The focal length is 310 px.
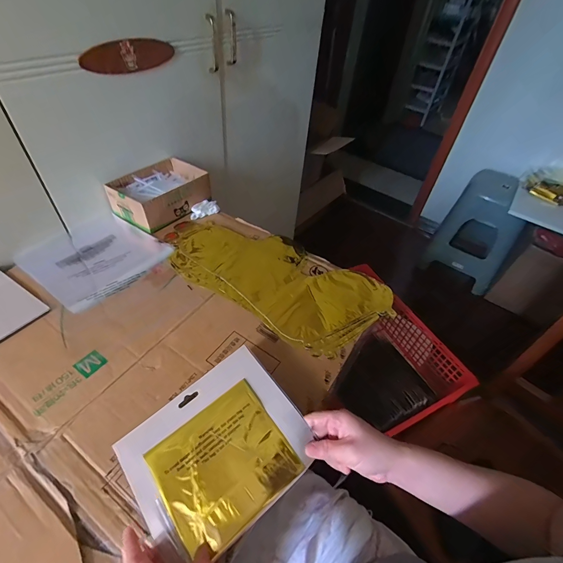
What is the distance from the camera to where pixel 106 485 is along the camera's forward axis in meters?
0.345

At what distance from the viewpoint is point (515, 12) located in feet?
4.194

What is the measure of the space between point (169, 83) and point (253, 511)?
33.48 inches

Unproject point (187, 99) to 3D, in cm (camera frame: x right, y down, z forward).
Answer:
(-23.2, -45.1, 77.1)

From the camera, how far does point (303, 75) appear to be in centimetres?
114.2

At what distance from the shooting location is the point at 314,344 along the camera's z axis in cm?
49.6

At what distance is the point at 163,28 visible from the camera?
26.72 inches

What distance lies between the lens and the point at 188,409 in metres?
0.387

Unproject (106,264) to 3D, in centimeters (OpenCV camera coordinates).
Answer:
(-32.7, -3.3, 58.1)

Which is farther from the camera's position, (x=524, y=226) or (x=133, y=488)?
(x=524, y=226)

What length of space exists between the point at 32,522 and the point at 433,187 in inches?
92.22

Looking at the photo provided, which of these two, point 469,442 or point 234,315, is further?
point 469,442

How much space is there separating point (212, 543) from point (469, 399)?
0.754m

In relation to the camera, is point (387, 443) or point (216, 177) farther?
point (216, 177)

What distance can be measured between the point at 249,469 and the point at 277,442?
0.136ft

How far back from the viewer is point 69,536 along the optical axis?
1.028 ft

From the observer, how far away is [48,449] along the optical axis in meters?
0.362

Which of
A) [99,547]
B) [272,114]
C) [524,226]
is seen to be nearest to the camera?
[99,547]

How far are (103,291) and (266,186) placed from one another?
1.137 meters

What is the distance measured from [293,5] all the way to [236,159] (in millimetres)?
649

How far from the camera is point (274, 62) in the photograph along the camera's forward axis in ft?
3.869

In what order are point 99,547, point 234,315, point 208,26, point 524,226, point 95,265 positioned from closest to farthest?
1. point 99,547
2. point 234,315
3. point 95,265
4. point 208,26
5. point 524,226

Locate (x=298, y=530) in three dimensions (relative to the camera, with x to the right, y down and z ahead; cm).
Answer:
(2.6, 37.9, 47.5)
